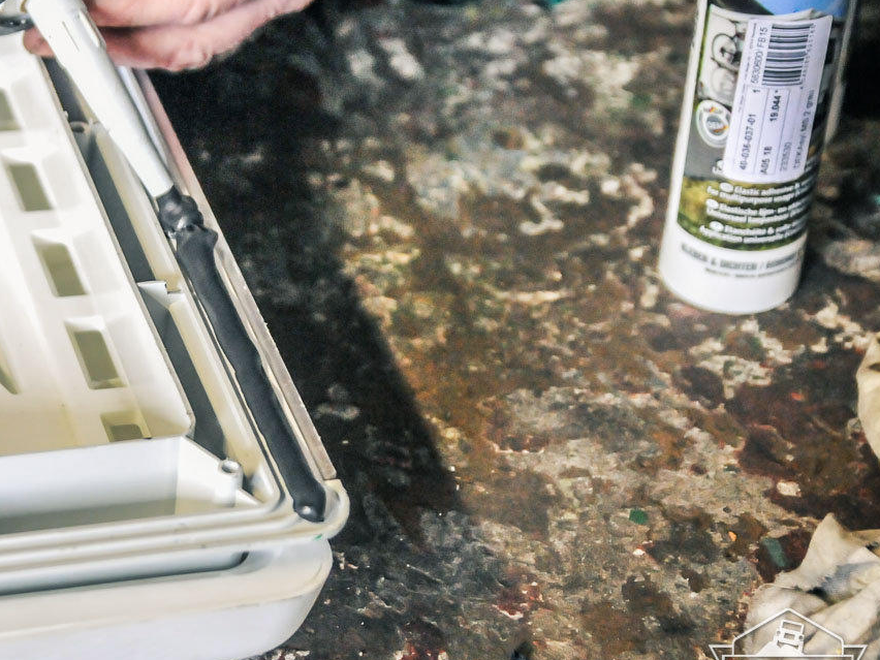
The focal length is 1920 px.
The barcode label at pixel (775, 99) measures 0.029 m across.
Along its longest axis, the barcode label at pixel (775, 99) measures 0.060 m.
